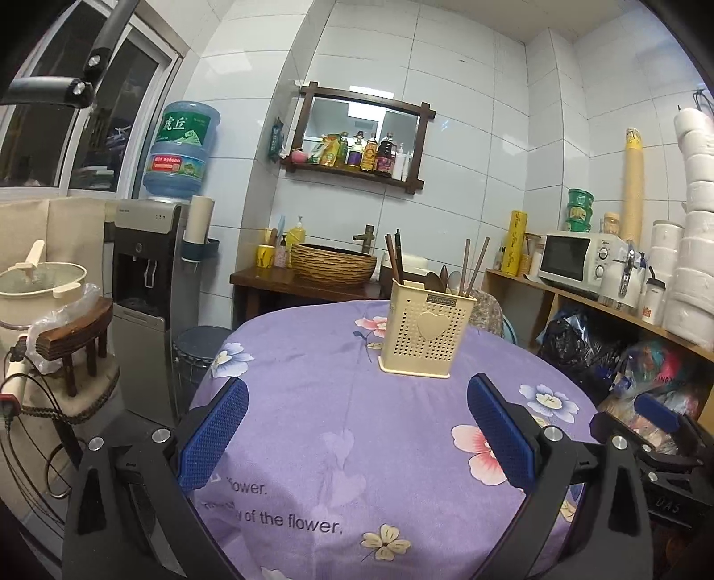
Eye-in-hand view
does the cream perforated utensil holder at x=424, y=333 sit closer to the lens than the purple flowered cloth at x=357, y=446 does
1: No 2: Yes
1
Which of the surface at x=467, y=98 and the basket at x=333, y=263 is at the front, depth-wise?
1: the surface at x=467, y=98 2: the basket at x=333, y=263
2
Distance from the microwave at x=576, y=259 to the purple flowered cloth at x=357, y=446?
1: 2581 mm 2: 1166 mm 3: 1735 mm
2
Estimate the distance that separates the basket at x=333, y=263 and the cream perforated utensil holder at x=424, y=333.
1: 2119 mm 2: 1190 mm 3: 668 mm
3
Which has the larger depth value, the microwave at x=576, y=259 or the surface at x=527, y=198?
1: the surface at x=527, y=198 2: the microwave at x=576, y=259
1
